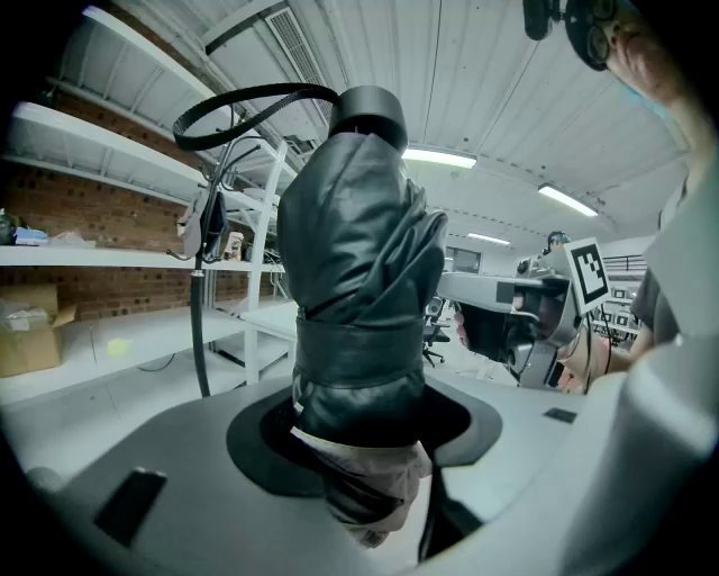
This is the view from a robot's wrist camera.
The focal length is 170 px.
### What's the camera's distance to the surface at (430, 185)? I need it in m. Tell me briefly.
Looks like 2.78 m.

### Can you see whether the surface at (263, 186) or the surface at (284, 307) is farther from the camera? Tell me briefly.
The surface at (263, 186), by depth.

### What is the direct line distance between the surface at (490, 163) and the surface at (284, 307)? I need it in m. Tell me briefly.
Around 3.07 m.

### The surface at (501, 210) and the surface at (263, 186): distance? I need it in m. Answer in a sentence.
That's roughly 4.37 m.

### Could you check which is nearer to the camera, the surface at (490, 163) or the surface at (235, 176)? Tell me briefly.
The surface at (235, 176), by the look of it.

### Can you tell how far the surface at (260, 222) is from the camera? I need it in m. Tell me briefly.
About 1.05 m from the camera.

